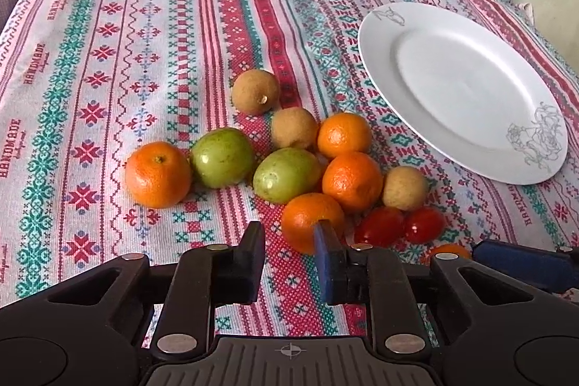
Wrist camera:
### Does the white plate at (457, 84) appear somewhere other than left of the photo's centre?
A) yes B) no
A

### In the camera image, which one lacks the other on its right side: the orange at (159, 175) or the brown round fruit at (255, 93)?
A) the orange B) the brown round fruit
B

### If the picture were reflected across its vertical centre line, is the brown round fruit at (255, 93) then to the left or right of the orange at (159, 175)?
A) right B) left
B

